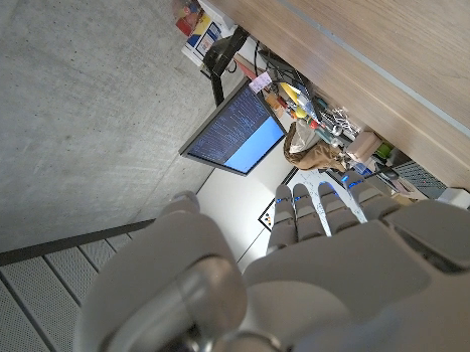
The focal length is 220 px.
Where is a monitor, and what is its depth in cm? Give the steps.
Location: (237, 137)
Edges: (208, 164), (267, 104)
Span in pixels = √((267 − 208)² + (164 − 104)²) = 84 px
Actual span ≈ 37.1 cm
Distance = focal length × actual span ÷ span in pixels = 220 × 37.1 ÷ 84 = 97.2 cm
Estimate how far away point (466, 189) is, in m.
0.52
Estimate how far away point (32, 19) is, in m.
0.77
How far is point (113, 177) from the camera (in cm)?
151.6
